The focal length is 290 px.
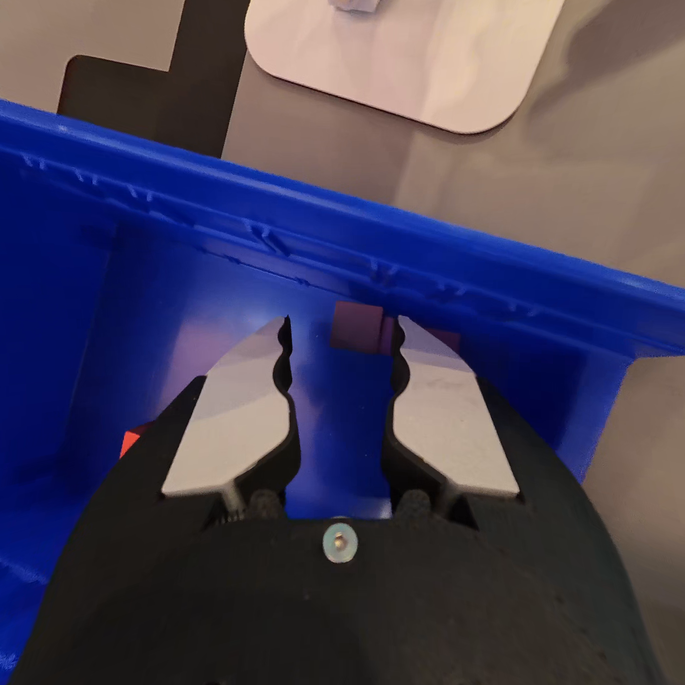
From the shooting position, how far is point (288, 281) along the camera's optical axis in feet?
0.58

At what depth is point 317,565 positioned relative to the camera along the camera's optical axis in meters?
0.05

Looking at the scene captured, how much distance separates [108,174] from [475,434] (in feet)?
0.47

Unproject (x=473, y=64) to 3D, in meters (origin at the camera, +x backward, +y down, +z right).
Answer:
(-0.159, -0.154, 0.072)

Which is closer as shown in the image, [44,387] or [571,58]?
[571,58]

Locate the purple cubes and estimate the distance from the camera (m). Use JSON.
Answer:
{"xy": [358, 326], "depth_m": 0.145}

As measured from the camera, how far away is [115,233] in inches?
7.42

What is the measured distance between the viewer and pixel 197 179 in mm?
81

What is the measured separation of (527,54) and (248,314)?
0.21 metres

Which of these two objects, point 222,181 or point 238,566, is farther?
point 222,181

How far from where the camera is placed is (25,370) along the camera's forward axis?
0.545 ft

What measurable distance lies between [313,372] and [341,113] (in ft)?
0.51

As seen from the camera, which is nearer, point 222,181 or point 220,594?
point 220,594

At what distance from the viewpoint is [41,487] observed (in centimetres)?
19.1

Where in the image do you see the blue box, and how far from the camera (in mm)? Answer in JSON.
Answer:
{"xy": [370, 237], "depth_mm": 82}

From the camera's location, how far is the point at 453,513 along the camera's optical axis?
0.206ft

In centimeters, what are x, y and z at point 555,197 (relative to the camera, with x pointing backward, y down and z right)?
(-16.0, -8.1, 11.8)

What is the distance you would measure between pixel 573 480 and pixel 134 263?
0.24 meters

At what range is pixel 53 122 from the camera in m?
0.08

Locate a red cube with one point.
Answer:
(130,443)
